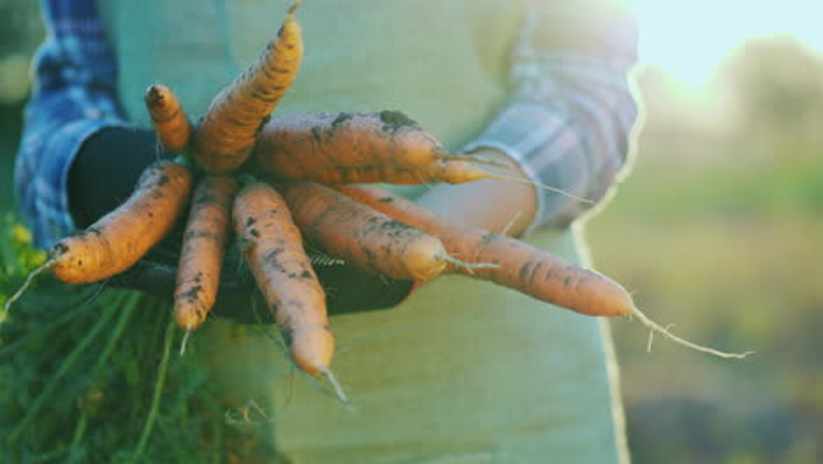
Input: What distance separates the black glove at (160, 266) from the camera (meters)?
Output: 0.653
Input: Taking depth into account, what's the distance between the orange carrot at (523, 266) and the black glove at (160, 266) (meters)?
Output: 0.190
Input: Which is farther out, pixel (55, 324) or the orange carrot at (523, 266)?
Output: pixel (55, 324)
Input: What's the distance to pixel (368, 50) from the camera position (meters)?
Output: 0.750
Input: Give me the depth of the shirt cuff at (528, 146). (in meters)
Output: 0.721
